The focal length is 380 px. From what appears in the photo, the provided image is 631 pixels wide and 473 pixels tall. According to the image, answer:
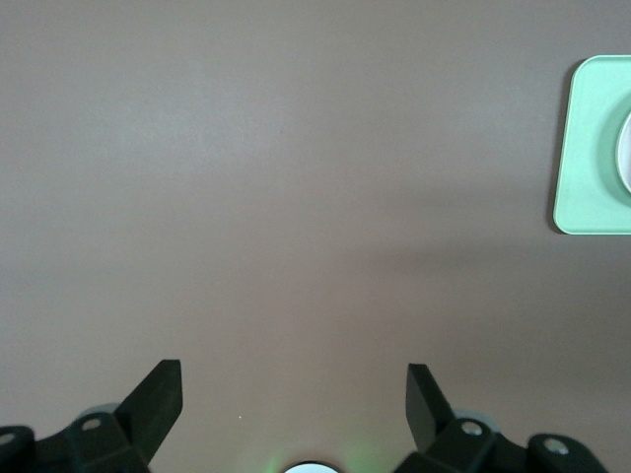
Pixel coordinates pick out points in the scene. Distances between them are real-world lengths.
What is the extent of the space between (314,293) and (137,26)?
491 mm

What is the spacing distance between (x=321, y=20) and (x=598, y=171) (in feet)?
1.590

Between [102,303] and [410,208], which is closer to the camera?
[410,208]

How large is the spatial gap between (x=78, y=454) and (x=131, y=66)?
62.0 cm

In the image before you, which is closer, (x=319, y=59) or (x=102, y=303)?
(x=319, y=59)

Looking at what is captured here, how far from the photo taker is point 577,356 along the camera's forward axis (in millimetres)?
661

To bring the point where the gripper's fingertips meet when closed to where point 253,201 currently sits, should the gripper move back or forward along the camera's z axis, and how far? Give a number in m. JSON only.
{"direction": "forward", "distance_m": 0.451}

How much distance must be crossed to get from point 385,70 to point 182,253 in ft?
1.423

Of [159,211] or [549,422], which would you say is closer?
[159,211]

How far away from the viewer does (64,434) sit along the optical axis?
0.104m

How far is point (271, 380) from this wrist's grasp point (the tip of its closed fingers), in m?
0.556

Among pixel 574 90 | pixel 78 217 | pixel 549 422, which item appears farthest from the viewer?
pixel 549 422

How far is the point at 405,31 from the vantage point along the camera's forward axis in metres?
0.558

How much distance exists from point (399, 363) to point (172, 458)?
1.547 ft

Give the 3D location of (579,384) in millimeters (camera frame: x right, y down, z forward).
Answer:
(463, 256, 673)

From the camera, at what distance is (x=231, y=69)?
573 mm

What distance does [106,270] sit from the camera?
645 mm

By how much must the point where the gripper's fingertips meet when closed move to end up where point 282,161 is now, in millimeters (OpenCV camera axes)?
(-46, -187, 437)

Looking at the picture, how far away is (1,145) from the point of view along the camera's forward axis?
60.3 cm

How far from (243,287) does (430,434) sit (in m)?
0.552

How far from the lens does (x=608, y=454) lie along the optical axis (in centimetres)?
70.0

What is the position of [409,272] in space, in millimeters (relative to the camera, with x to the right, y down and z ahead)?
(151, 53, 636)

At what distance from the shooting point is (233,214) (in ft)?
2.034

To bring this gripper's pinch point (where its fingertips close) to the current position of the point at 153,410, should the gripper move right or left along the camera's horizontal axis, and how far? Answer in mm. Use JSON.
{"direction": "left", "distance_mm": 44}

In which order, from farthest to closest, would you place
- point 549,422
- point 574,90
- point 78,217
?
point 549,422 > point 78,217 > point 574,90

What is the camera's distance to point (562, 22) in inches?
21.72

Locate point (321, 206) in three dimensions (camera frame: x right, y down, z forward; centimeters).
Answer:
(0.5, -5.5, 61.5)
